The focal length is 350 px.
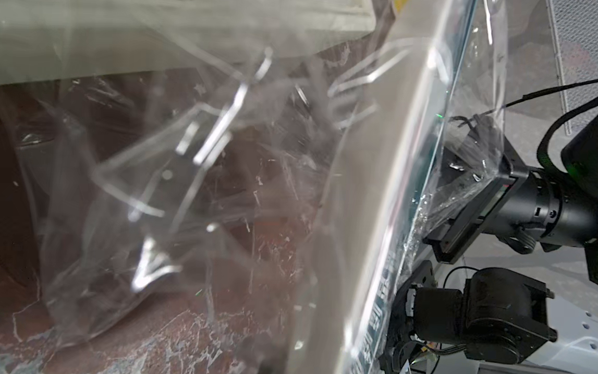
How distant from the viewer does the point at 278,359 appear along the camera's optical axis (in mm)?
77

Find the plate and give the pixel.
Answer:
(365, 357)

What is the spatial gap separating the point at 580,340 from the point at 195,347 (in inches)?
14.54

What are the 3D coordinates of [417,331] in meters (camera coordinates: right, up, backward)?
(0.146, -0.166, -0.440)

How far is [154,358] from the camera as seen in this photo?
20.1 cm

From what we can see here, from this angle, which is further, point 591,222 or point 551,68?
point 551,68

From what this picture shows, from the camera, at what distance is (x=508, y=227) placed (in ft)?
0.88

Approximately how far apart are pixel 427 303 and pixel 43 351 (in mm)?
398

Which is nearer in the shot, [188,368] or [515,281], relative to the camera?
[188,368]

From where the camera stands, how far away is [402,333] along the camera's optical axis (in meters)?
0.42

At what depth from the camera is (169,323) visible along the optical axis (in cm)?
21.0

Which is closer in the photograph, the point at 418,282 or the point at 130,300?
the point at 130,300

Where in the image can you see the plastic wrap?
[143,169]

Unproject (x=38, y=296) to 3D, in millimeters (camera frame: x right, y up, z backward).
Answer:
(-120, -47, -161)

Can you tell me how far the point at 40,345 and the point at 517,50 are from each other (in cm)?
74.4

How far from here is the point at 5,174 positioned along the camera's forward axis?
15.5 centimetres

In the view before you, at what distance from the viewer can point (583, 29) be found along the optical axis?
50.8 centimetres

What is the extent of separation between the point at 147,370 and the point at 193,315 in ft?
0.12

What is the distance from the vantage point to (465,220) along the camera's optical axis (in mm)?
262
